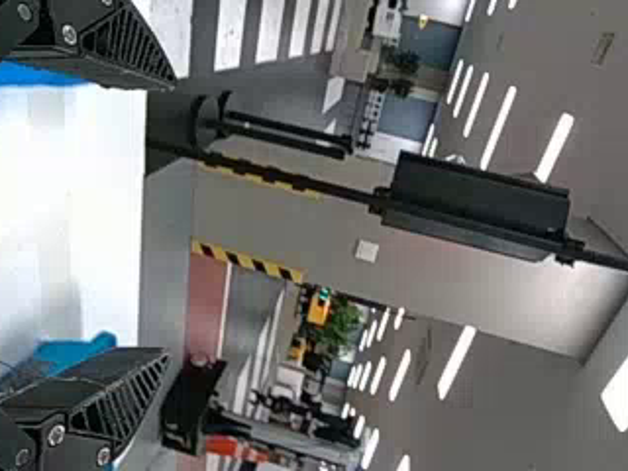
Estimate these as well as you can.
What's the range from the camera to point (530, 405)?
It's 314 centimeters away.
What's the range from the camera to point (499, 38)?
It's 762 centimeters away.
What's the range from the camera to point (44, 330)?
It's 53 centimeters away.
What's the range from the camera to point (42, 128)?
It's 44 centimeters away.
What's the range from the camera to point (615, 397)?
It's 225 centimeters away.
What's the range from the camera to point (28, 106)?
It's 42 centimeters away.
